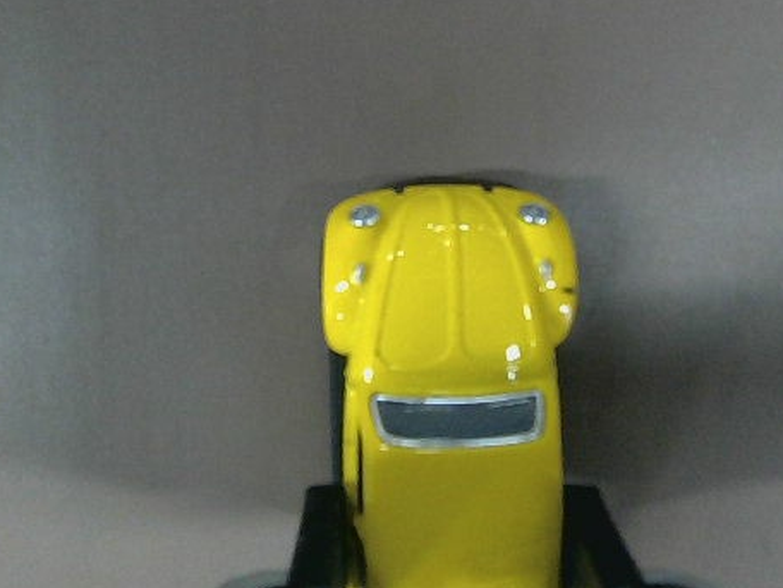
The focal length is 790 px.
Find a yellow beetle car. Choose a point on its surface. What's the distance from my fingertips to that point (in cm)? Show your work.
Where the fingertips would meet: at (459, 526), depth ~ 16.0 cm
Yellow beetle car: at (449, 281), depth ~ 14.0 cm
Forward = object depth - fingertip depth = 14.0 - 16.0 = -2.0 cm
Right of the fingertips ~ -0.3 cm
Down from the fingertips ~ -5.1 cm
Distance = sqrt(forward**2 + right**2 + down**2) = sqrt((-2.0)**2 + (-0.3)**2 + (-5.1)**2) = 5.5 cm
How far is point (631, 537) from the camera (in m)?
0.182
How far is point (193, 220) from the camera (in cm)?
17.0
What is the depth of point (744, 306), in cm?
17.5
